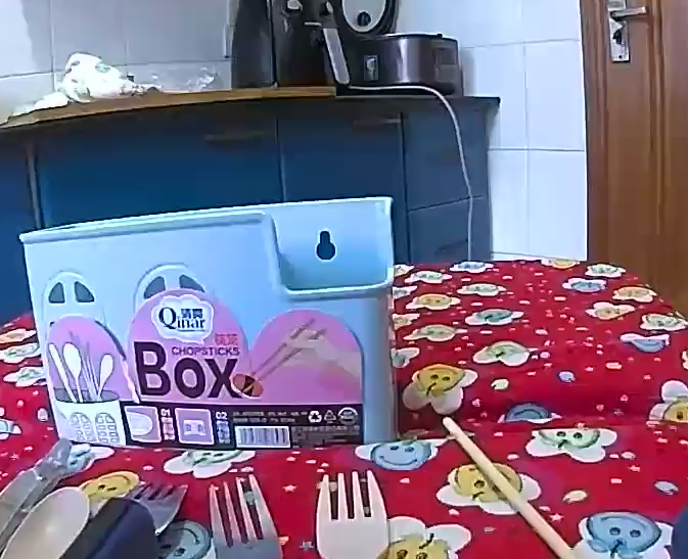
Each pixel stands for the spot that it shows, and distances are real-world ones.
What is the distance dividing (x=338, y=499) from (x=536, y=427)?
0.378 ft

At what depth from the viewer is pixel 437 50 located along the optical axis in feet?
5.056

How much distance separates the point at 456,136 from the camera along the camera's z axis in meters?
1.544

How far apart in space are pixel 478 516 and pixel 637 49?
1459mm

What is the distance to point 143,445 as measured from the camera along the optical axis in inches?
11.75

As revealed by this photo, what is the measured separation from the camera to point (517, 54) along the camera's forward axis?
157.4 centimetres

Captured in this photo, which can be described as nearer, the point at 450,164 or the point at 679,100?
the point at 679,100

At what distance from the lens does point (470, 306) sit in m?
0.461

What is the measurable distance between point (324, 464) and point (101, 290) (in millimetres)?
134

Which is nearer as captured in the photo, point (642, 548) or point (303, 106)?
point (642, 548)

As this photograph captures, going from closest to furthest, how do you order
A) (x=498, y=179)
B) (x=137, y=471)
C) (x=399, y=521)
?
(x=399, y=521) → (x=137, y=471) → (x=498, y=179)

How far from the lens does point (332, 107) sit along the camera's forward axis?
1.216m

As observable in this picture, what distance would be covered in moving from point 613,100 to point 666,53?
0.603 ft

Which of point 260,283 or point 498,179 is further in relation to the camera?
point 498,179

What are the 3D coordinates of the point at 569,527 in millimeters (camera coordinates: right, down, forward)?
(78, 87, 197)

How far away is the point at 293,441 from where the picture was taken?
287 mm

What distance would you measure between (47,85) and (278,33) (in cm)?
53.2

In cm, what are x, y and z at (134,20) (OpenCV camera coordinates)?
(-51.9, -63.0, 138.0)

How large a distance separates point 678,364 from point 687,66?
1260 millimetres

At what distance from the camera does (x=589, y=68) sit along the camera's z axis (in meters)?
1.431

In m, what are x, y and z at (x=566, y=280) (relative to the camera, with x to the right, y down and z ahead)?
(0.190, -0.001, 0.513)

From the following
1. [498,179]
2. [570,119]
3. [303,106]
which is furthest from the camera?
[498,179]

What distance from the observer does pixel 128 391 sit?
0.963 ft
